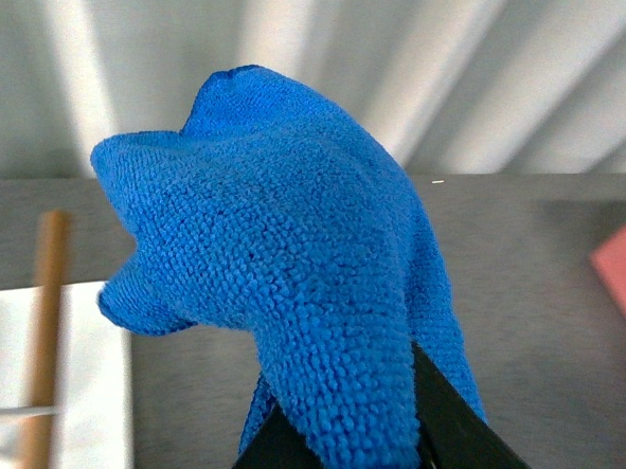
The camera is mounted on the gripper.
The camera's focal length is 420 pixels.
Estimate the distance from the camera to the point at (319, 367). Answer in a sentence.
Relative to the camera, the point at (319, 367) sits at a depth of 0.064 metres.
Let me know the depth of the point at (522, 176). Answer in a sentence.
The camera is separated from the point at (522, 176) by 0.641 metres.
Find the distance between the point at (537, 329) and the camera. Answer in a sentence.
From the lens, the point at (537, 329) is about 0.461 metres away.
